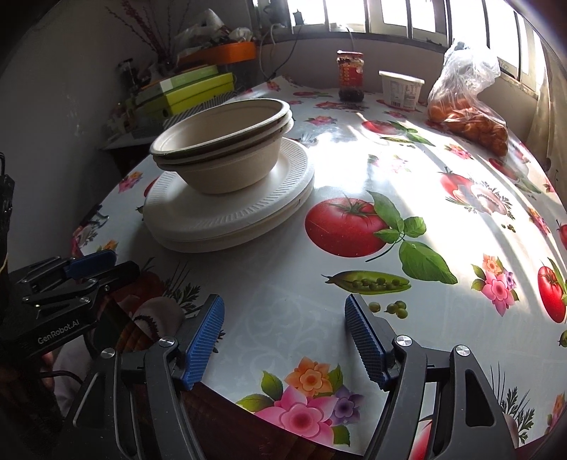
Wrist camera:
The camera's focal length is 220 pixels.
Between the point at (288, 216) and the point at (212, 142), which is nearer the lens?
Answer:
point at (212, 142)
Between the point at (425, 260) and the point at (391, 201), which is nearer the lens?
Answer:
point at (425, 260)
Between the point at (219, 350) and the point at (161, 182), which is nearer the lens?
Answer:
point at (219, 350)
Guess how far the point at (239, 210) is from the lens. Give it in cm. Leave out the unit.
Answer:
16.0
Estimate the distance that separates the point at (288, 216) and the point at (391, 201). Give it in cm. Leave out the unit.
Answer:
9.8
